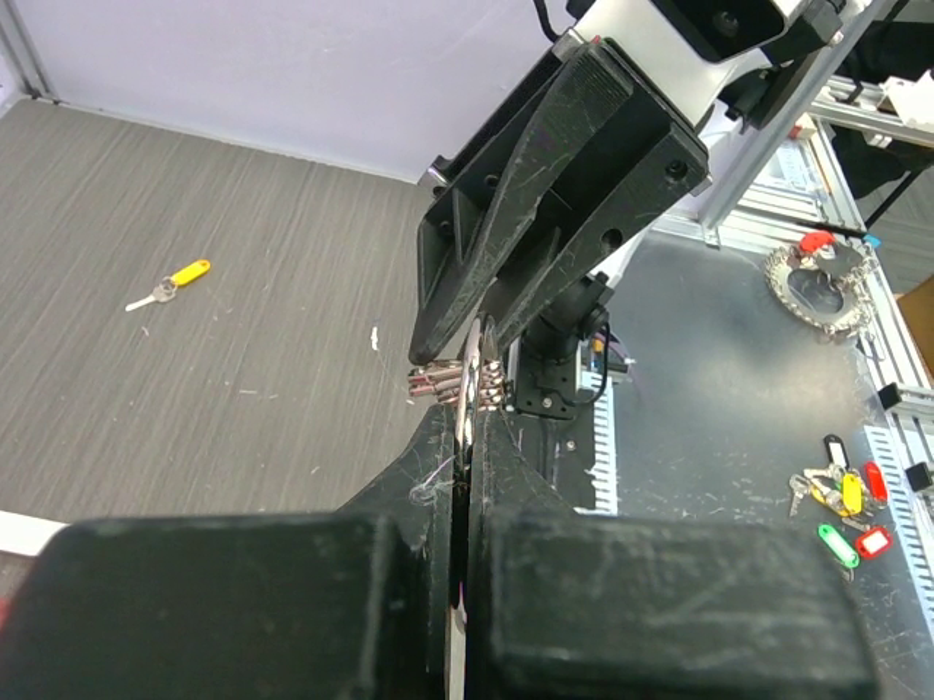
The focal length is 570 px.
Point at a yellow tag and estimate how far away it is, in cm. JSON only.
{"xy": [851, 489], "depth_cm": 65.6}
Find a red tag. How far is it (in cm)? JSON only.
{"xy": [873, 543], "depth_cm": 62.0}
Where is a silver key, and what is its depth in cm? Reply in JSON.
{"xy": [164, 292], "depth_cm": 64.8}
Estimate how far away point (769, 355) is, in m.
0.76
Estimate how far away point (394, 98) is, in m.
0.79
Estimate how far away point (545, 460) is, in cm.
61.7
